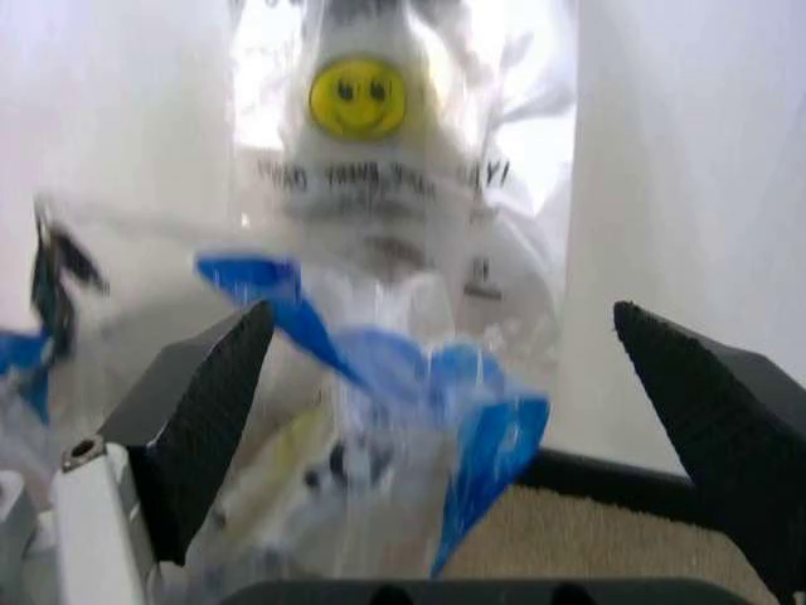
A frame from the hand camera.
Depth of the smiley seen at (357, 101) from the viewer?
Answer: 40.1 cm
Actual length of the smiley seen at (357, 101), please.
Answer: 9.3 cm
